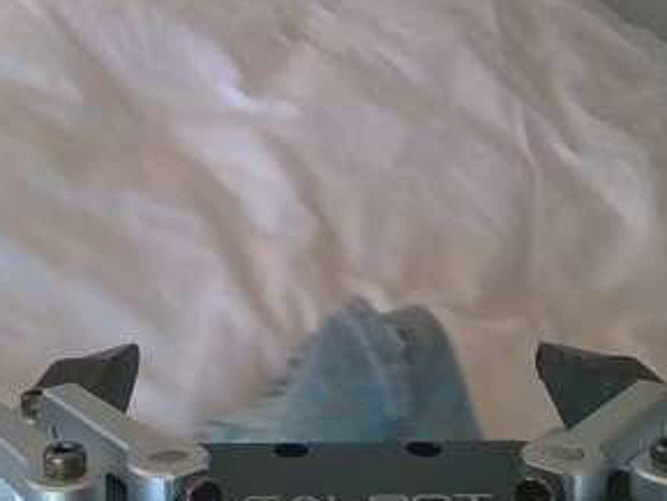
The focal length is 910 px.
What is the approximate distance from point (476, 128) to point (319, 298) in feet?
1.120

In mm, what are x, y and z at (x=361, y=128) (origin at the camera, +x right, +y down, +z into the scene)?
(20, -93, 687)

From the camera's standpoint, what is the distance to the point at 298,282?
51.3 centimetres

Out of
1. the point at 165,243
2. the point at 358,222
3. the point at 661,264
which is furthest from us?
the point at 661,264

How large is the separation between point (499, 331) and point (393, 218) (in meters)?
0.101

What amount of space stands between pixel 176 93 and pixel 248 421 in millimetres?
317

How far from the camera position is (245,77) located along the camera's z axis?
672mm

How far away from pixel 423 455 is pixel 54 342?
26.0 cm

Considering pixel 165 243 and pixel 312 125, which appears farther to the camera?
pixel 312 125

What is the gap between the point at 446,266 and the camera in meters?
0.604

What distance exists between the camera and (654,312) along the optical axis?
68.9cm

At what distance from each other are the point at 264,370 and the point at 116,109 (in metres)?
0.217

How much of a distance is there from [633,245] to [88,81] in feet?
1.476

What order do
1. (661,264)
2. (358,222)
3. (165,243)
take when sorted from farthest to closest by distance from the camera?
(661,264) → (358,222) → (165,243)

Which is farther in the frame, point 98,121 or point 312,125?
point 312,125

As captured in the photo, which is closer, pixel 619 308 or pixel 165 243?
pixel 165 243

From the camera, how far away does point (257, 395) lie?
0.423 m

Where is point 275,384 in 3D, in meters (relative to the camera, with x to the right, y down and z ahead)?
(-0.028, 0.062, 0.436)

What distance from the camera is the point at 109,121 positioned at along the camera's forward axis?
54.5cm

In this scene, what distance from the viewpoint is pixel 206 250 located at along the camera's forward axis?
495mm

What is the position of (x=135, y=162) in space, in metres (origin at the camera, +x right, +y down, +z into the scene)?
(-0.117, -0.052, 0.528)

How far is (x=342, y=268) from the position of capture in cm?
54.6

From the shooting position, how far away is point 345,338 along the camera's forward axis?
37.9 cm
